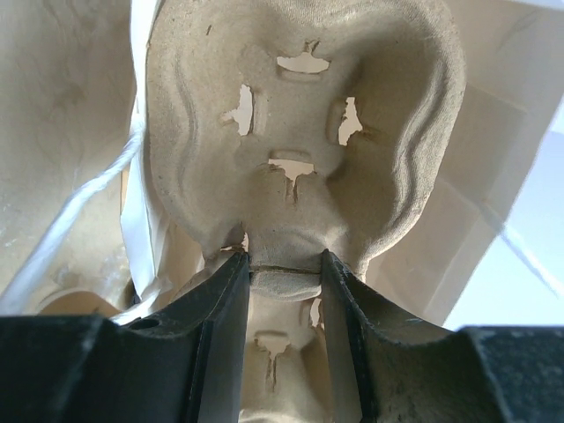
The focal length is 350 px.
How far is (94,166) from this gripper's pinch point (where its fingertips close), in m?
0.238

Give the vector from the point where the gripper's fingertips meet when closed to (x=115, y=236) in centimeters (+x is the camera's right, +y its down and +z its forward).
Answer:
(-17.2, 0.2, 19.4)

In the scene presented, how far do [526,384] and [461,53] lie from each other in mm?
107

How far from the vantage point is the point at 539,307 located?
1.974 feet

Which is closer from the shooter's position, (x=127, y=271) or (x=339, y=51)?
(x=339, y=51)

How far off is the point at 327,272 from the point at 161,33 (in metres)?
0.094

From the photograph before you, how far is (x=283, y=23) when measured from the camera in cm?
10.9

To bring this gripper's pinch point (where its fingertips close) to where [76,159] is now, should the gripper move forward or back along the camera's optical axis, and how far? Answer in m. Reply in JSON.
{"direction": "forward", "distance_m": 0.140}

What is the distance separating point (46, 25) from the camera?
0.793 feet

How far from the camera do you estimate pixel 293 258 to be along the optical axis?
14.1cm

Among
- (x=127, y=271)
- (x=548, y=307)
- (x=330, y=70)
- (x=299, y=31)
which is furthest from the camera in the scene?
(x=548, y=307)

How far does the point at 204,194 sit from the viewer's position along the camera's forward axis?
0.136 meters

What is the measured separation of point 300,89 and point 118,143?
0.234m

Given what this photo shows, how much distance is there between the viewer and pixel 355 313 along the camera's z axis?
0.083 m

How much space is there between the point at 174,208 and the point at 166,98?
0.040m

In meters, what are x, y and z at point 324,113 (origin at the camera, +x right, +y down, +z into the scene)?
(0.015, -0.044, 0.148)

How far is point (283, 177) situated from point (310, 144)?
0.019m

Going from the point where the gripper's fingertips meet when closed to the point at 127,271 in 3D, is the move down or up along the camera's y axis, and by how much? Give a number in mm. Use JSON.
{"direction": "down", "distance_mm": 41}

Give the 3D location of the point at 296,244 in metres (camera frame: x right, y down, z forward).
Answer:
(0.003, 0.011, 0.141)

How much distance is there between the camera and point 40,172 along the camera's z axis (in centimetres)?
27.2

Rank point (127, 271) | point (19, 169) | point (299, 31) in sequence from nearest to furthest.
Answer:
point (299, 31)
point (19, 169)
point (127, 271)

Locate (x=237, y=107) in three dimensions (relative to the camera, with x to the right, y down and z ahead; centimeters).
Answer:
(-2.1, -4.5, 14.0)

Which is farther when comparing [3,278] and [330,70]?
[3,278]

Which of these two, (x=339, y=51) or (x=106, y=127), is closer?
(x=339, y=51)

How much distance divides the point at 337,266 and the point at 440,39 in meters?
0.080

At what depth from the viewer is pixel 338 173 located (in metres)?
0.156

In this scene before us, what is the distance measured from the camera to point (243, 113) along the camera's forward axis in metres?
0.145
